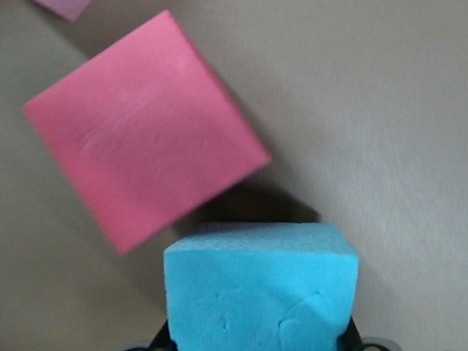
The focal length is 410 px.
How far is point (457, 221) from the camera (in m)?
0.197
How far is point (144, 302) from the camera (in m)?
0.197
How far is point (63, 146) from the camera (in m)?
0.135
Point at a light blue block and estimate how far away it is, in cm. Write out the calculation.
Location: (260, 295)
Edge pixels: (169, 320), (349, 320)
Size in pixels = 349 − 169 = 180 px
Real size ≈ 5.4 cm
Distance = focal length × real size / size in pixels = 410 × 5.4 / 180 = 12.3 cm
